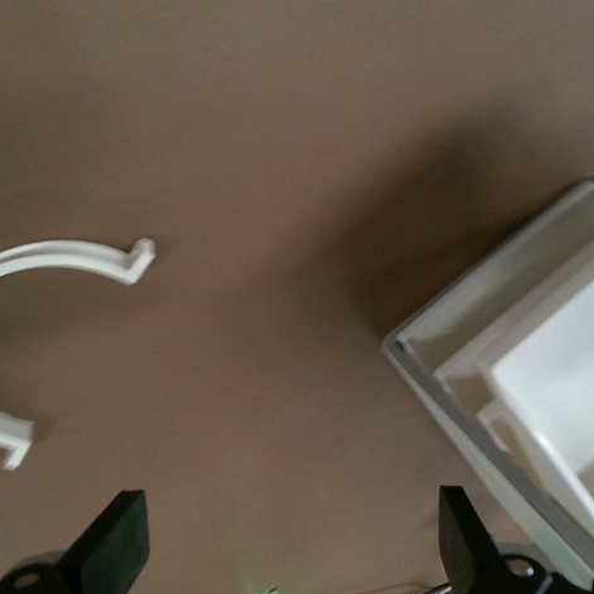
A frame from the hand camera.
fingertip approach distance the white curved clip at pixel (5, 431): 183 millimetres
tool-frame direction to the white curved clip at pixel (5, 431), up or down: down
